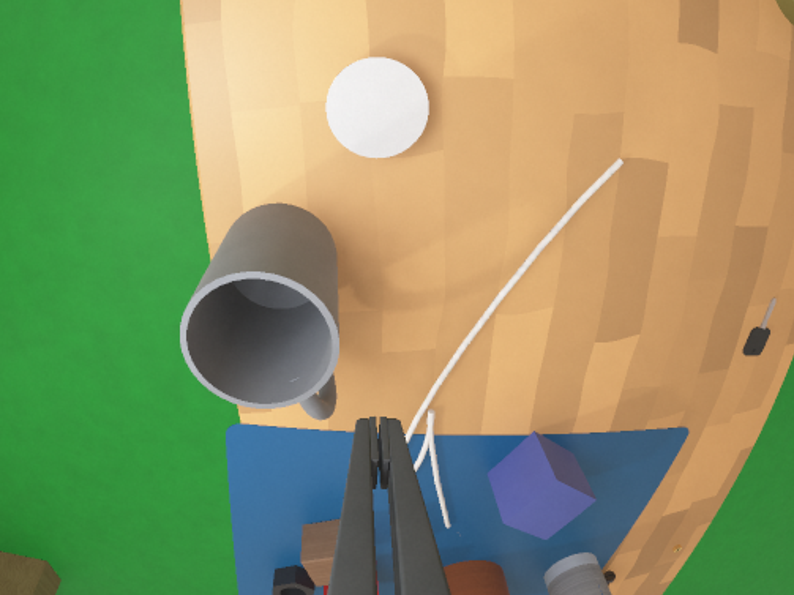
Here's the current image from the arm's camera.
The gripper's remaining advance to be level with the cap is 155 mm.
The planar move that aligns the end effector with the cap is 7 mm right and 65 mm up.
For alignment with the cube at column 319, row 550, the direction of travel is left.
